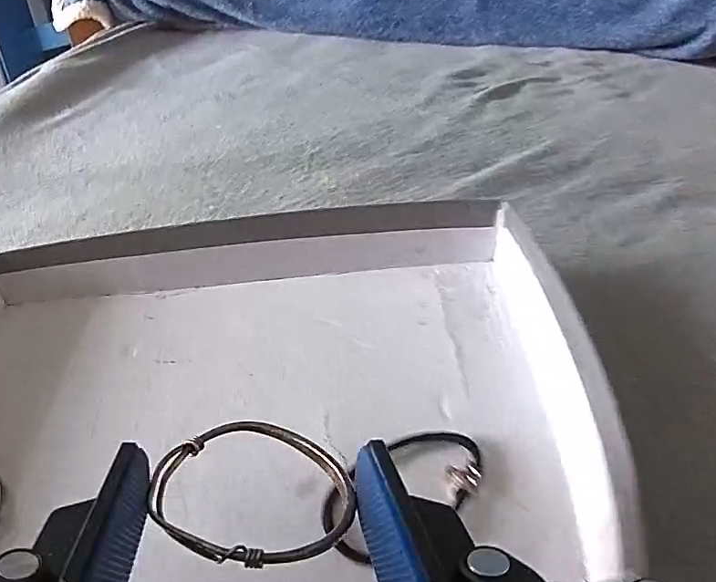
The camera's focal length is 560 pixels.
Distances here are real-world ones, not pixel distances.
The spot at pixel (x=368, y=191) lies at a distance from the spot at pixel (x=680, y=62) of about 60 cm.
The spot at pixel (x=597, y=295) lies at a distance from the spot at pixel (x=43, y=195) of about 42 cm.
The spot at pixel (x=596, y=576) lies at a distance from the spot at pixel (x=348, y=70) of about 57 cm.
The z-distance from the camera to the spot at pixel (x=597, y=295) is 27 cm.
The spot at pixel (x=596, y=576) appears at a camera distance of 14 cm.
